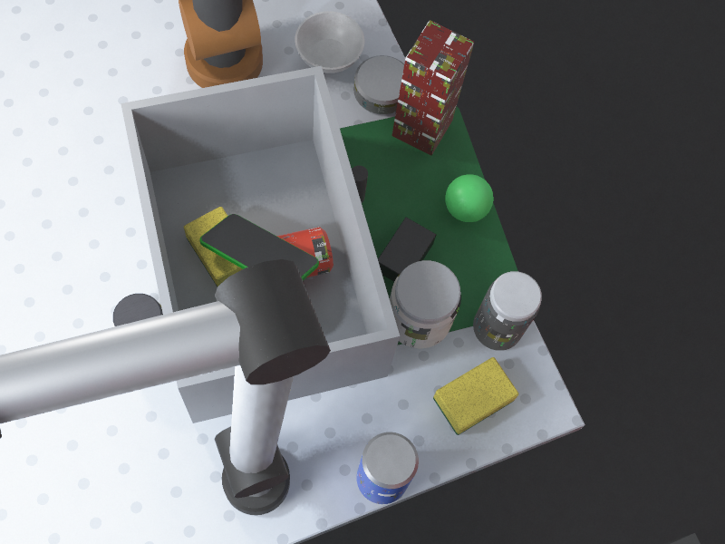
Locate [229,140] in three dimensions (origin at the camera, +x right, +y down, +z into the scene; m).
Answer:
(-0.185, -0.183, 1.355)

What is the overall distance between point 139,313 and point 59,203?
0.847 ft

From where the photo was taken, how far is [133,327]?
0.69 meters

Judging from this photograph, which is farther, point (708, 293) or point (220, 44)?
point (708, 293)

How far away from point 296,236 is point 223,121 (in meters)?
0.18

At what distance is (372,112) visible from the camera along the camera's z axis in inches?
56.55

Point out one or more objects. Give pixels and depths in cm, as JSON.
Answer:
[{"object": "sponge", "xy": [475, 395], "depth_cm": 125.2}, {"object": "can", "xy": [387, 468], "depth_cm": 112.2}]

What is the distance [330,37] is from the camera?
148.0 centimetres

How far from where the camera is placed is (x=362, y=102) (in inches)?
56.33

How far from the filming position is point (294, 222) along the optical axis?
136.3 centimetres

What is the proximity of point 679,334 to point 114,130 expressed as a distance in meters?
1.36

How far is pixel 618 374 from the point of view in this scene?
2.14m

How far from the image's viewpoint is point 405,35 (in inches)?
96.10

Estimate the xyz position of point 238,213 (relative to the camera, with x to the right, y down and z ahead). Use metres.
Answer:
(-0.173, -0.082, 1.363)

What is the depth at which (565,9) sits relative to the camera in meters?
2.50

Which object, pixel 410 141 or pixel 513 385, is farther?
pixel 410 141

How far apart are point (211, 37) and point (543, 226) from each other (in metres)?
1.14

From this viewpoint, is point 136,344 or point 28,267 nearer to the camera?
point 136,344
